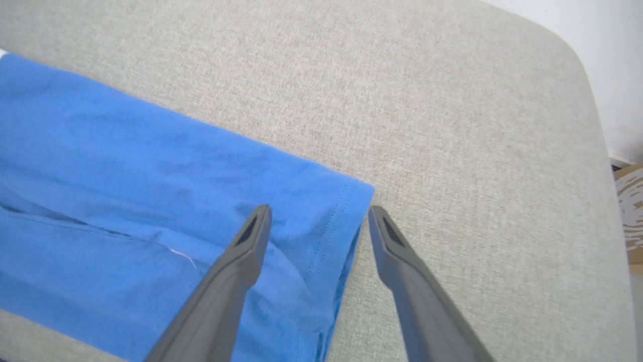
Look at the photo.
<question>Is it the case that point (61, 209) lies farther from the camera than point (487, 136)?</question>
<answer>No.</answer>
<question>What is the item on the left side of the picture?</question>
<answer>It is a piece of blue cloth, partly folded over.</answer>
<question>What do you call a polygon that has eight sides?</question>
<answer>An octagon</answer>
<question>Point (220, 267) and the hem at (333, 220): which is further from the camera?</question>
<answer>In this photo, of point (220, 267) and the hem at (333, 220), the more distant one is the hem at (333, 220).</answer>
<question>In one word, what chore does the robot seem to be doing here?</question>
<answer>Folding</answer>
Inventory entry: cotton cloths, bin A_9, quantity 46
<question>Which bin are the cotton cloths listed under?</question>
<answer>The cotton cloths are listed under bin A_9.</answer>
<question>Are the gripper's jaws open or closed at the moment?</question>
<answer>The gripper is open.</answer>
